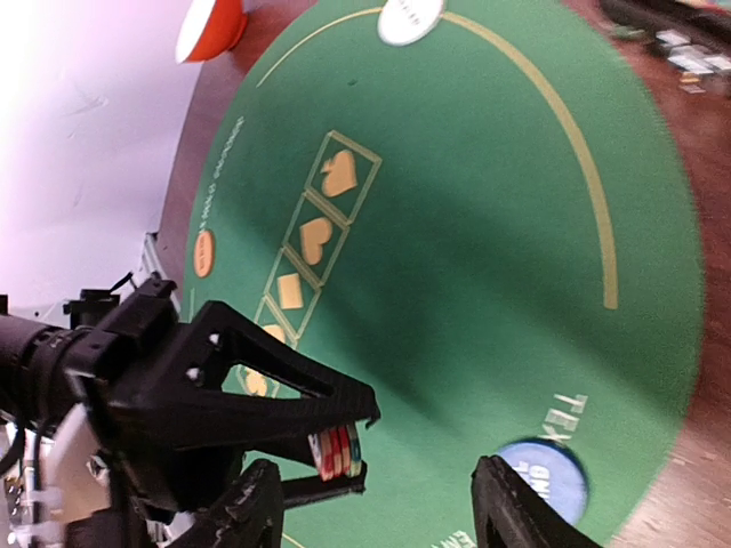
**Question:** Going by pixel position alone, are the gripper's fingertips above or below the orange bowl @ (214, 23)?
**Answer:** Below.

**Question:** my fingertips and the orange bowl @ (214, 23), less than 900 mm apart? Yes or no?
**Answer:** Yes.

